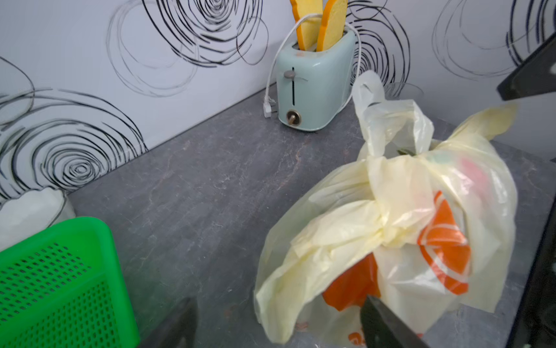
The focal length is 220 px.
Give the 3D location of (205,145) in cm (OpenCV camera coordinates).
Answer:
(-18.5, -6.7, 56.3)

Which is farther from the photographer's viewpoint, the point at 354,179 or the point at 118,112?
the point at 118,112

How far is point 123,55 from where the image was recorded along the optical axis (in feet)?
1.598

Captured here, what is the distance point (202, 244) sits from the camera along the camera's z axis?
0.380 meters

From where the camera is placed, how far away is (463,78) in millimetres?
534

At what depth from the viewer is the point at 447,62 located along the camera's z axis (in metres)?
0.545

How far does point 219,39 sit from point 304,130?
1.120ft

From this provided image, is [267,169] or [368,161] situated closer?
[368,161]

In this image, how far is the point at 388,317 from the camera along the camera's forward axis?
75mm

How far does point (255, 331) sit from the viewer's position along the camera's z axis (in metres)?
0.289

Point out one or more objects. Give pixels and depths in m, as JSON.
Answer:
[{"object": "knot", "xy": [388, 230], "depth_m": 0.110}]

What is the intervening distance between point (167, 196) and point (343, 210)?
1.429 feet

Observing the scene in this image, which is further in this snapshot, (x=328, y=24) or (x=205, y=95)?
(x=205, y=95)

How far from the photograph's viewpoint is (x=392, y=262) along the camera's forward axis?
0.115 metres

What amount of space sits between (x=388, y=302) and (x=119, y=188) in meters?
0.551

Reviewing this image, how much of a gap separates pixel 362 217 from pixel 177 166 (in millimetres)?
493

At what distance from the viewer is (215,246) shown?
0.375 m

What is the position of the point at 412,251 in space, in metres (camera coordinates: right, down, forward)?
(0.074, 0.040, 0.118)
